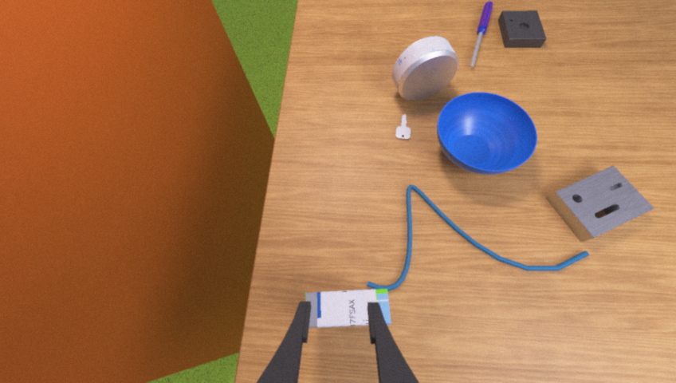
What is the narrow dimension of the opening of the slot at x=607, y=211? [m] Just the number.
0.007
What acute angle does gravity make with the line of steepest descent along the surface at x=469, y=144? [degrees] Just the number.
90
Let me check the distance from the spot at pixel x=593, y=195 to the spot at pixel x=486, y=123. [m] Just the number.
0.148
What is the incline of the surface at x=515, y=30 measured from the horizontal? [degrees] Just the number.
1
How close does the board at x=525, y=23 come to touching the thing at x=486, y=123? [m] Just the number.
0.153
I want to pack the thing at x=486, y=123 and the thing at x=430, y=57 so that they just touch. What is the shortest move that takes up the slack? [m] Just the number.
0.041
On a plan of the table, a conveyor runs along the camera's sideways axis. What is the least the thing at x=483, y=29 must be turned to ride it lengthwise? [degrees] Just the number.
69
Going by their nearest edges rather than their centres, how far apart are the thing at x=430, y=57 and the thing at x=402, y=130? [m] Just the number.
0.022
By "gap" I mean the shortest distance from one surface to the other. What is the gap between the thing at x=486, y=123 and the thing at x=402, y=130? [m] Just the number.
0.040
